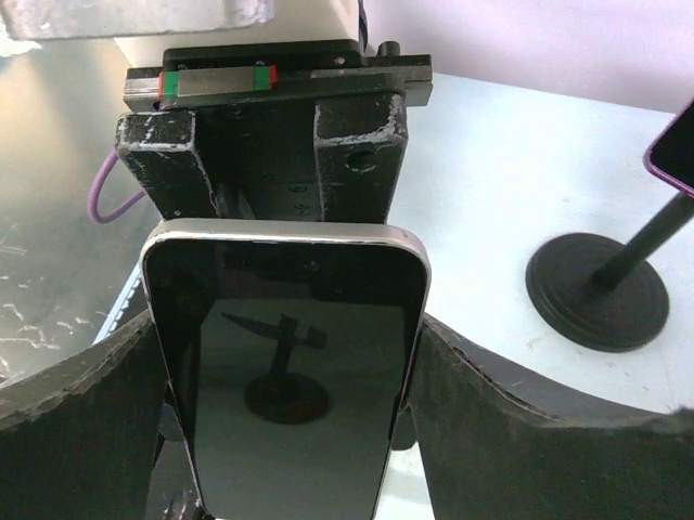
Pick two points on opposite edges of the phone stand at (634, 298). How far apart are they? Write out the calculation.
Actual span ≈ 9.2 cm
Edge pixels: (613, 240), (649, 340)
Apparent span = √((649 - 613)² + (340 - 240)²) = 106 px
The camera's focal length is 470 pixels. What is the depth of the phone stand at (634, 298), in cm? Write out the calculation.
Depth = focal length × actual span / apparent span = 470 × 9.2 / 106 = 40.8 cm
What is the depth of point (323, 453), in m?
0.152
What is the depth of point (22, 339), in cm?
38.3
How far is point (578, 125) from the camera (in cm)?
52.4
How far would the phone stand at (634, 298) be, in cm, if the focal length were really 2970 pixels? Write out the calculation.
Depth = focal length × actual span / apparent span = 2970 × 9.2 / 106 = 257.8 cm
